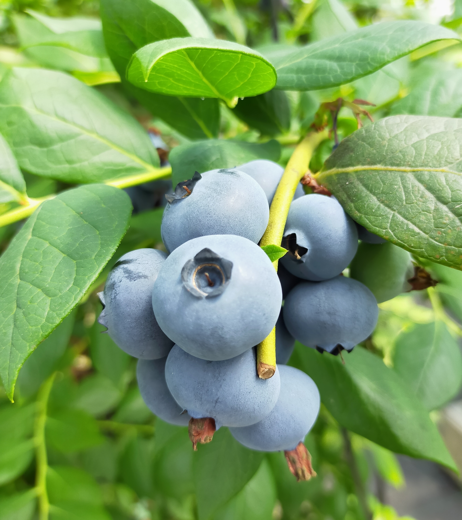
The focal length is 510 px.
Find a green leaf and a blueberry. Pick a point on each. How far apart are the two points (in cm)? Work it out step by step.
Green leaf: at (373, 402), depth ≈ 10.6 cm
Blueberry: at (217, 296), depth ≈ 6.1 cm
Offset across the image ≈ 4.1 cm
Depth offset = 10.6 − 6.1 = 4.5 cm
Distance = √(offset across the image² + depth offset²) = √(4.1² + 4.5²) = 6.1 cm
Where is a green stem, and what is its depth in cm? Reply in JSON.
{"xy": [279, 225], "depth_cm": 7.6}
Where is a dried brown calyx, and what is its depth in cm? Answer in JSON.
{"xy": [300, 462], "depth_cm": 8.2}
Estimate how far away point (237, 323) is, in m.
0.061
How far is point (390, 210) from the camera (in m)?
0.078
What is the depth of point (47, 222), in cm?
8.5
